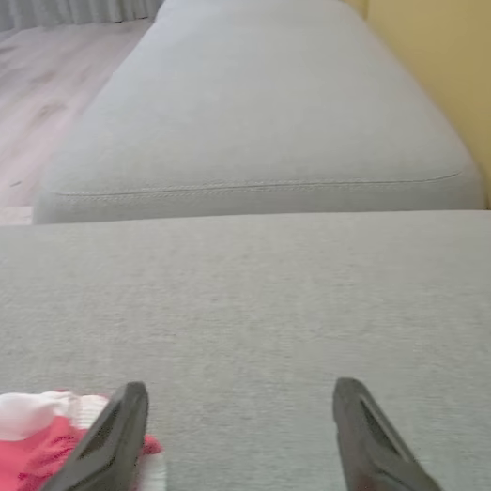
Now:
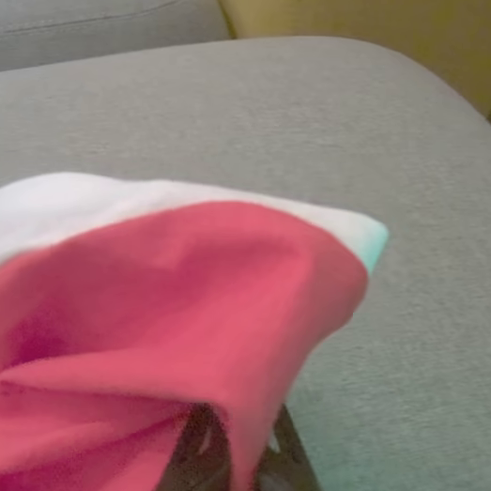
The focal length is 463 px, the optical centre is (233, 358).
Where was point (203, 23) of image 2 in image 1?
[470, 193]
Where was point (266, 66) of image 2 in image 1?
out of view
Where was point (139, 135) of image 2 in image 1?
[471, 273]
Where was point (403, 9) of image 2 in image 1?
out of view
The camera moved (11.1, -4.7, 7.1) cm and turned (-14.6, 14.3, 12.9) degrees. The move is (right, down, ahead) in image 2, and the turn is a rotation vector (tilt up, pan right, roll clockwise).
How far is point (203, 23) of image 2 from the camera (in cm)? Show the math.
Same point in image 1: (470, 193)
Lens distortion: too large to triangulate
Depth by eye ~ 43.9 cm
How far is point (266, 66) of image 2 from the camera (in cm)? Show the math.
Same point in image 1: out of view, so can't triangulate
Depth by eye ~ 30.4 cm
